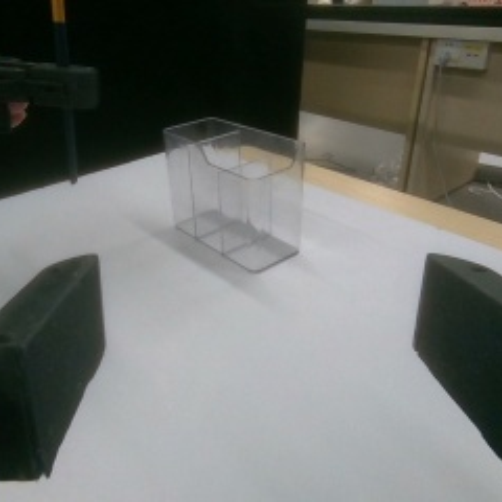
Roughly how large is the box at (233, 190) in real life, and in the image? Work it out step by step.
Actual span ~ 13.0 cm
Opposite edges: (233, 124), (233, 260)
Apparent span = 260 - 124 = 136 px
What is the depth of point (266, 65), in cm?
134.0
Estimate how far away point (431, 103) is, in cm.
172.2
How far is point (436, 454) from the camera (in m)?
0.24
